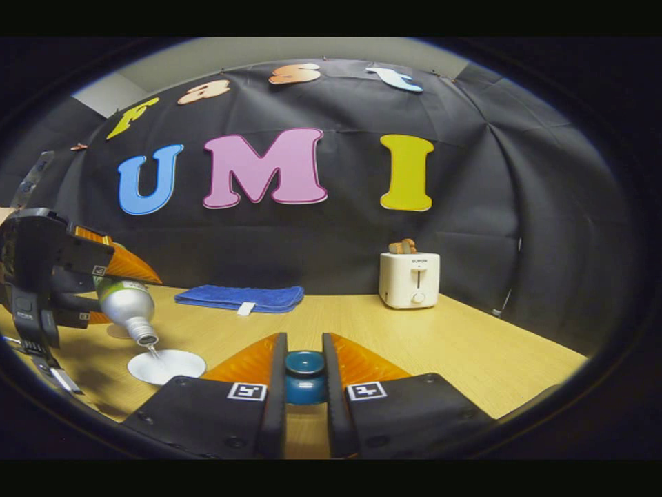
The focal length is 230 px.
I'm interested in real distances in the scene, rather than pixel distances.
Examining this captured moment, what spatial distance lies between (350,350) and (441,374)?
0.198 metres

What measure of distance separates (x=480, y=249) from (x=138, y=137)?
135.6 centimetres

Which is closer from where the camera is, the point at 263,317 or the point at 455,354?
the point at 455,354

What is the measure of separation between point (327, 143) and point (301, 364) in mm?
641

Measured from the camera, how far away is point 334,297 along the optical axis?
26.77 inches

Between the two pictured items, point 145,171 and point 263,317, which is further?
point 145,171

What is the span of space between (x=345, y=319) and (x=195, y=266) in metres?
0.525

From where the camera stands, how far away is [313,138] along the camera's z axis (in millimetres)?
576

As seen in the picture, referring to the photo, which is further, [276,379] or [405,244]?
[405,244]

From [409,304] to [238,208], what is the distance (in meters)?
0.564

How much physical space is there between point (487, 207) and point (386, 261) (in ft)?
1.439

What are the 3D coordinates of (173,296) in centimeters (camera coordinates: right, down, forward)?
(-50.3, 17.6, 56.0)

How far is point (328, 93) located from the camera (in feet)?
1.829

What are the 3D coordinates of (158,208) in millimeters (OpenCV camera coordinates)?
(-568, -161, 558)

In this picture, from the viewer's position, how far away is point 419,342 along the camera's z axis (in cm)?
32.1

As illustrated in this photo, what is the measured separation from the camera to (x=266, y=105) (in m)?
0.554

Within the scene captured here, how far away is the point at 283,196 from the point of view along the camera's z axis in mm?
606

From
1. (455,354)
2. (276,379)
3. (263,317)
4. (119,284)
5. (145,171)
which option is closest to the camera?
(276,379)

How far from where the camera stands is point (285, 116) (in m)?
0.563

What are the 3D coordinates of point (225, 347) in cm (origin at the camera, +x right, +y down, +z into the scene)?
(-16.3, 17.9, 28.5)

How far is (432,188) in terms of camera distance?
2.015 feet

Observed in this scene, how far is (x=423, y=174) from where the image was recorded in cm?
60.4

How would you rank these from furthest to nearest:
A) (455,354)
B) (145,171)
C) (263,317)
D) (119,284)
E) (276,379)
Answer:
(145,171) > (263,317) > (455,354) > (119,284) > (276,379)
